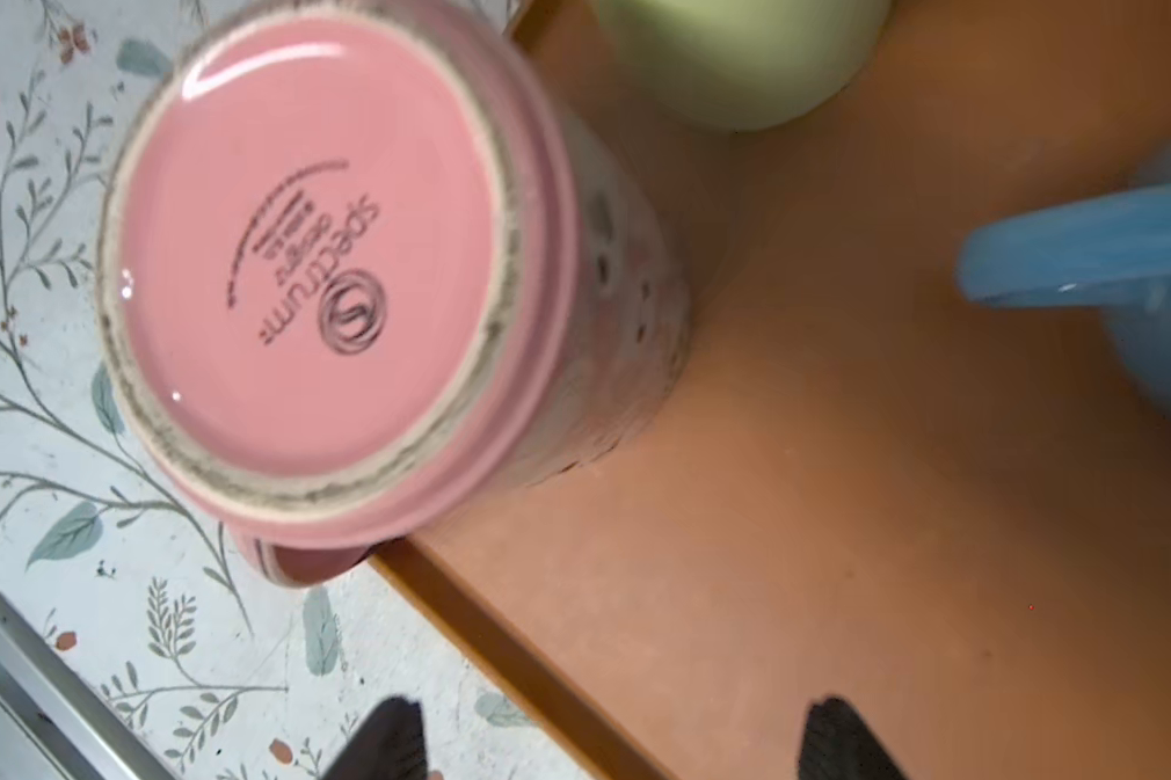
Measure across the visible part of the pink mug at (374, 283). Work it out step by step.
True span ~ 7.9 cm
Opposite edges: (250, 7), (471, 497)
Apparent span = sqrt((471 - 250)**2 + (497 - 7)**2) = 538 px
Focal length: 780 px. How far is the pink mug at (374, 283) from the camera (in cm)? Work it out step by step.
Depth = focal length * true span / apparent span = 780 * 7.9 / 538 = 11.5 cm
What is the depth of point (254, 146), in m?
0.12
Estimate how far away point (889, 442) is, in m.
0.20
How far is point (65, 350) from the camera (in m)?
0.27
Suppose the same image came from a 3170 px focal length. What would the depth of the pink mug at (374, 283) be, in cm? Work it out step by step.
Depth = focal length * true span / apparent span = 3170 * 7.9 / 538 = 46.5 cm
